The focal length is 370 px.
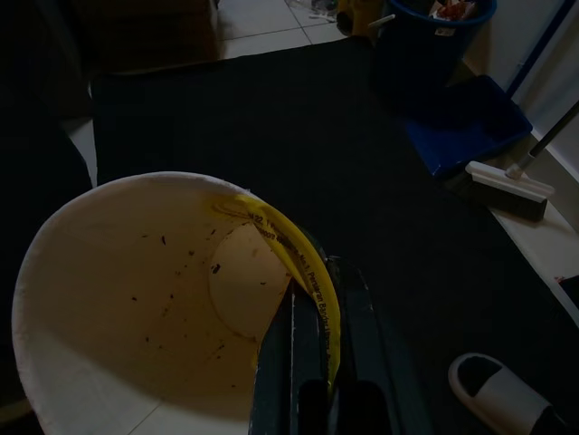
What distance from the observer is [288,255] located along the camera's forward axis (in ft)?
0.24

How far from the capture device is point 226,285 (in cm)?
15.6

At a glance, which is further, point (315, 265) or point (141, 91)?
point (141, 91)

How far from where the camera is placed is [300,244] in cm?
7.4

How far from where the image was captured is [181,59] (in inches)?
36.20

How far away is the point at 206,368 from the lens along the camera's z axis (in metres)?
0.14

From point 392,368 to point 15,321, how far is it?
89mm

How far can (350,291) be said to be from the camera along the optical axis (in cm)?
7.5

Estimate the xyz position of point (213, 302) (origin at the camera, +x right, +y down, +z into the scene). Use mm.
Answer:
(-33, 38, 156)

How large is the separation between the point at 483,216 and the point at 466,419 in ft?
1.22

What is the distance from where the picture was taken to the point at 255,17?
3.432ft

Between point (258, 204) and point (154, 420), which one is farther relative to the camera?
point (154, 420)

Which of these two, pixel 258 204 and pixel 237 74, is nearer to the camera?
pixel 258 204

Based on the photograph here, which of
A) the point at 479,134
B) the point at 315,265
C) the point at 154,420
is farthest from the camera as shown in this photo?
the point at 479,134

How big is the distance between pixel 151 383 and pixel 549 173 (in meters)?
0.85

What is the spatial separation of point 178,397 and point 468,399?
1.678ft

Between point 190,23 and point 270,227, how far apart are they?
3.022 ft

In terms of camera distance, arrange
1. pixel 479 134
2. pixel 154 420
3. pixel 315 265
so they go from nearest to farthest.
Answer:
pixel 315 265 → pixel 154 420 → pixel 479 134

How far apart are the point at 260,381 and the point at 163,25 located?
0.94 meters

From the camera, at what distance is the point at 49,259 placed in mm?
89

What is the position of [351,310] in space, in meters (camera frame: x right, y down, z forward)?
(0.012, 0.019, 0.071)

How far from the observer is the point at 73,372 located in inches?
3.95

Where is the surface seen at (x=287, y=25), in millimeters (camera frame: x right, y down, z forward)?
(-14, -521, 1019)
